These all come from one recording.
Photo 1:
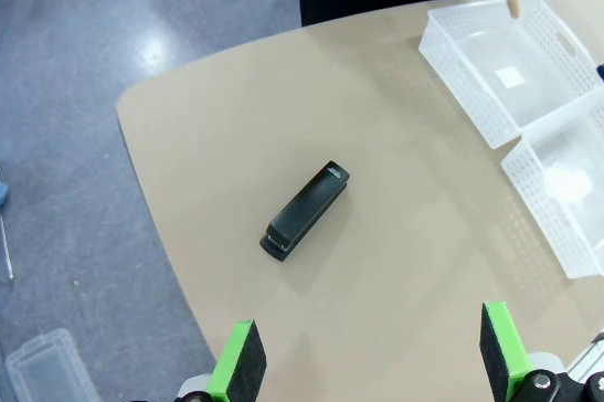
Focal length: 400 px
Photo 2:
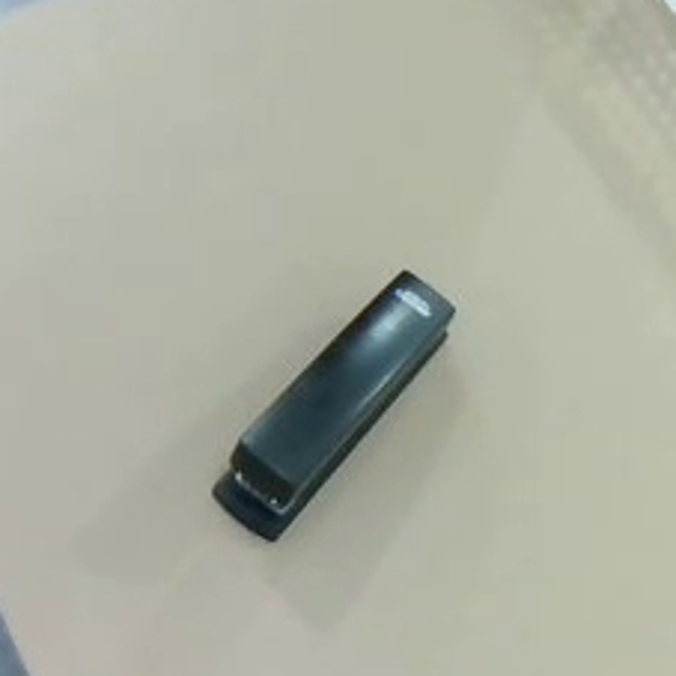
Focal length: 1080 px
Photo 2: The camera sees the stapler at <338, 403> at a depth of 39.4 cm.
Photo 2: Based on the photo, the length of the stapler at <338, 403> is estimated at 11.9 cm.
